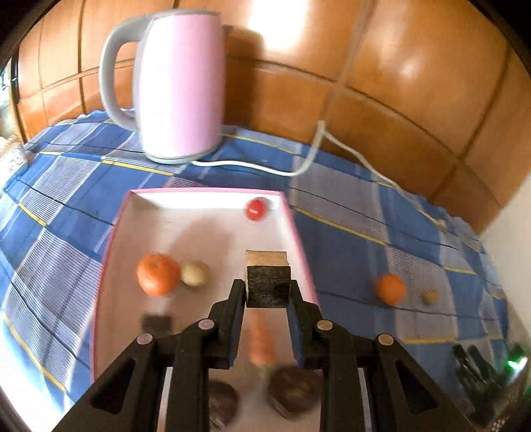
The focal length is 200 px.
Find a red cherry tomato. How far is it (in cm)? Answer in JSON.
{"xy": [256, 208], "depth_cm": 23.4}
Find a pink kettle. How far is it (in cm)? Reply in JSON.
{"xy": [181, 86], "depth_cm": 20.1}
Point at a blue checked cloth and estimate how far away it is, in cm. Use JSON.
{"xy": [348, 213], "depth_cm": 30.6}
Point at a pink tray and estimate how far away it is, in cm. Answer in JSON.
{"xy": [113, 239], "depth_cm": 16.2}
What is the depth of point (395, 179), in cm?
43.4
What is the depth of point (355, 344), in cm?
6.6
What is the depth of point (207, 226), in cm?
22.5
